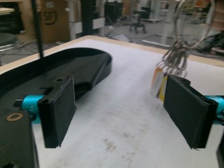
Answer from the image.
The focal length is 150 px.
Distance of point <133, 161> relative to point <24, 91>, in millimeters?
245 millimeters
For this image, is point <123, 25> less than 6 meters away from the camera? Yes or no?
yes
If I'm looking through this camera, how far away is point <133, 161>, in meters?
0.192 meters
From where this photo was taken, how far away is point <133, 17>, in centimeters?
422.5 centimeters
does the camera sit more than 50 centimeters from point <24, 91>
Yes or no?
no
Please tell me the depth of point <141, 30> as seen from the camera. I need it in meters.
3.522 meters
